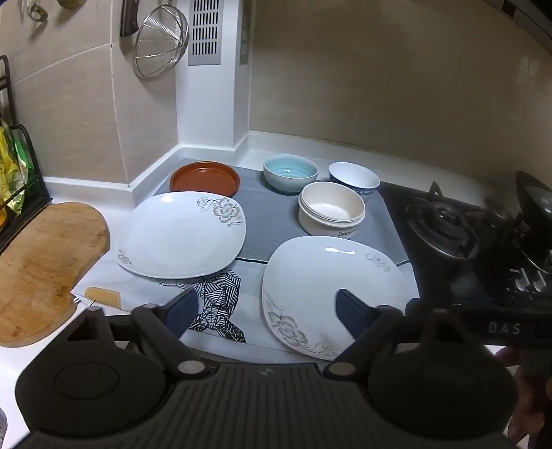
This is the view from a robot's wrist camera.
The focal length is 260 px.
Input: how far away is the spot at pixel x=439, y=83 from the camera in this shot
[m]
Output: 0.531 m
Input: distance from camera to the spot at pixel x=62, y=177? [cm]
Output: 46.8 cm
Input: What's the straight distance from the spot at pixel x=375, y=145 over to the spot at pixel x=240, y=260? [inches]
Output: 21.4 in
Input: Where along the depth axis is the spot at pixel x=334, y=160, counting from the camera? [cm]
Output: 71.7 cm
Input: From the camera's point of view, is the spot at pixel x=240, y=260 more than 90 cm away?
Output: Nope
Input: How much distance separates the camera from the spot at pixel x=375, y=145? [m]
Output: 0.688 m
